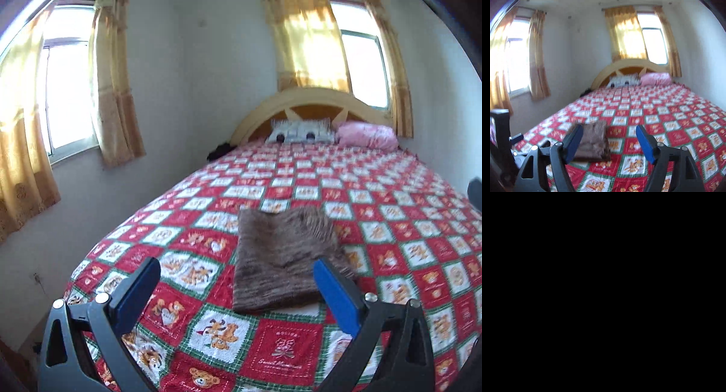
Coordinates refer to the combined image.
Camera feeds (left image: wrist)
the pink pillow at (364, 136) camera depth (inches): 44.9
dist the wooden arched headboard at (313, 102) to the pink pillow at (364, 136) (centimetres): 62.2
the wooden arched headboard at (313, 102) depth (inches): 58.3
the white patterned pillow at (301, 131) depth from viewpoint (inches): 56.1
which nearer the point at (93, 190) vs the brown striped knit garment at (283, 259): brown striped knit garment at (283, 259)
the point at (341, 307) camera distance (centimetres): 7.0
